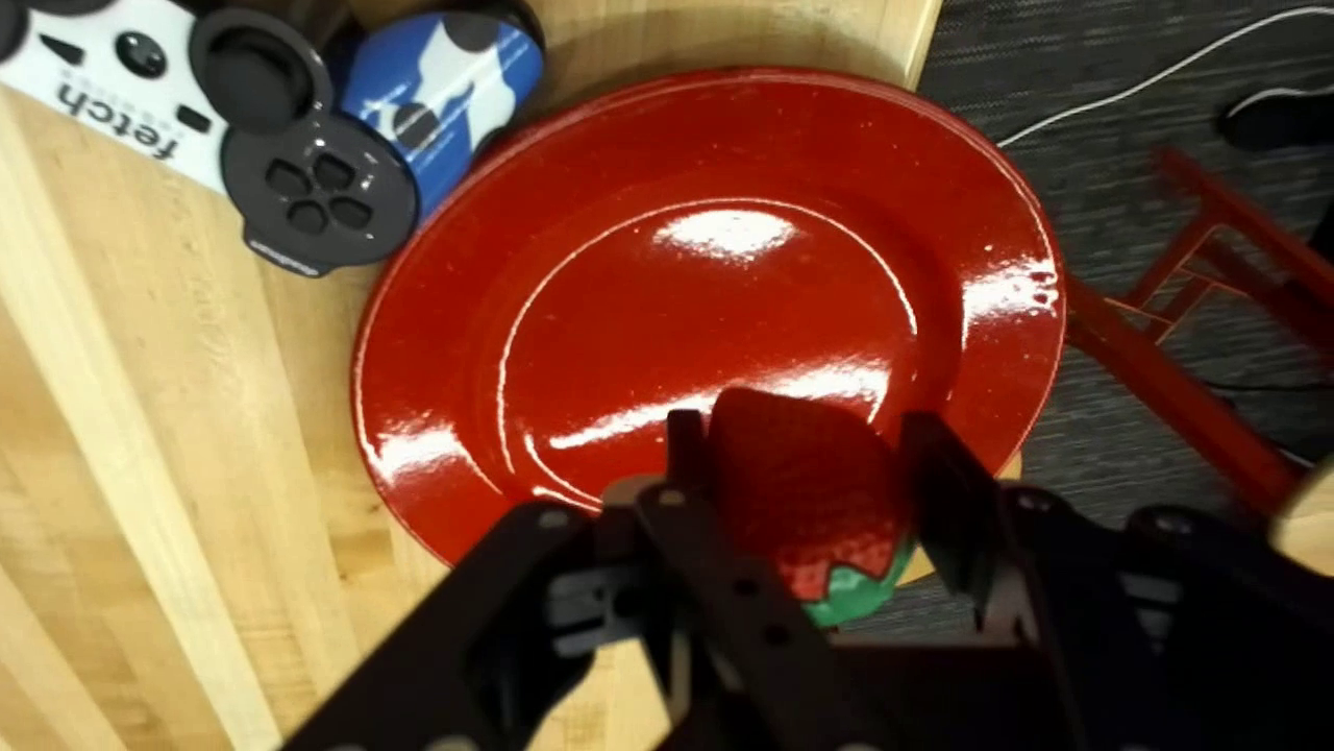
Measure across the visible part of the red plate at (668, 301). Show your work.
Real span ~ 22.9 cm
Opposite edges: (355, 355), (1052, 239)
Span in pixels = sqrt((1052 - 355)**2 + (355 - 239)**2) = 707 px
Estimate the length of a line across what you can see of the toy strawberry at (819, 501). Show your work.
Real span ~ 5.2 cm
Opposite edges: (717, 400), (896, 577)
Span in pixels = sqrt((896 - 717)**2 + (577 - 400)**2) = 252 px
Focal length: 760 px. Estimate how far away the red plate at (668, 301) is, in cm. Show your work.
Distance = focal length * real span / span in pixels = 760 * 22.9 / 707 = 24.6 cm
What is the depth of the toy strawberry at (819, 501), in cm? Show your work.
Distance = focal length * real span / span in pixels = 760 * 5.2 / 252 = 15.7 cm
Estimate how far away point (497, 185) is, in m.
0.214
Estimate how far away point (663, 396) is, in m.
0.295
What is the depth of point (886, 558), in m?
0.144
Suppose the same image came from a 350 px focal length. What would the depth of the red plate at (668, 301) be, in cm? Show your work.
Distance = focal length * real span / span in pixels = 350 * 22.9 / 707 = 11.3 cm
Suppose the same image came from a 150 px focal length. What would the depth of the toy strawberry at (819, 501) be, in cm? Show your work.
Distance = focal length * real span / span in pixels = 150 * 5.2 / 252 = 3.1 cm
